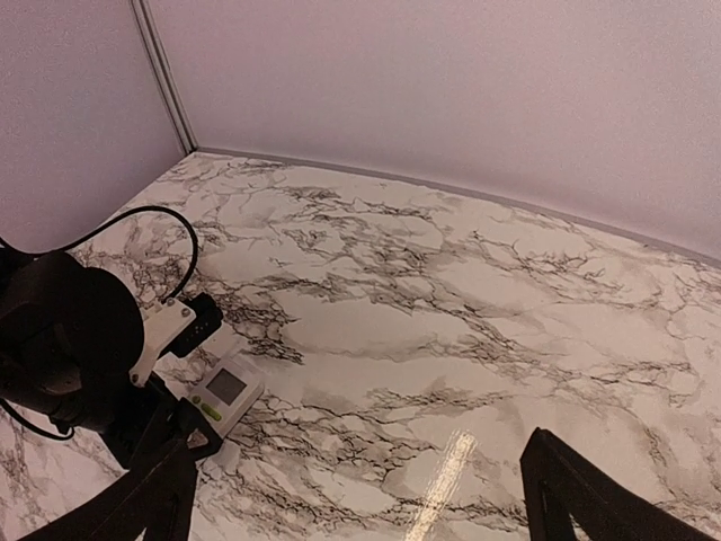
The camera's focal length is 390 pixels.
point 671,333 camera range	12.4in.
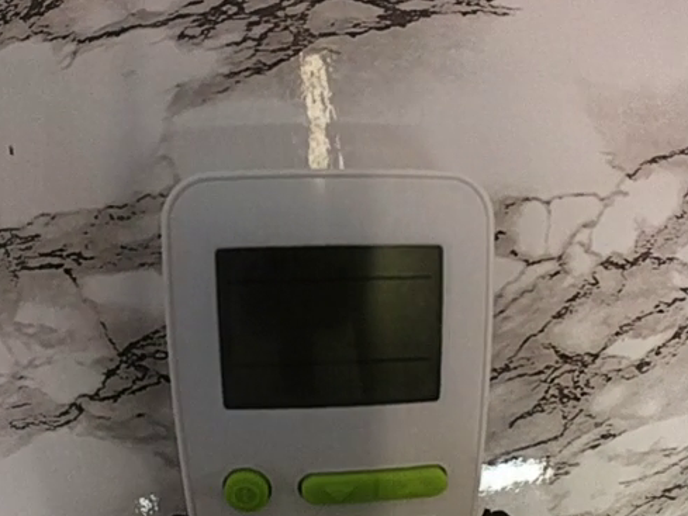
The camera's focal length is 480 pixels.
point 293,145 camera range	3.5in.
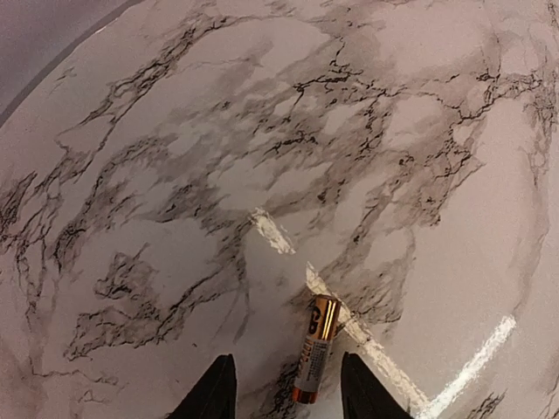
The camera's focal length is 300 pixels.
point 425,99 camera range	5.2in.
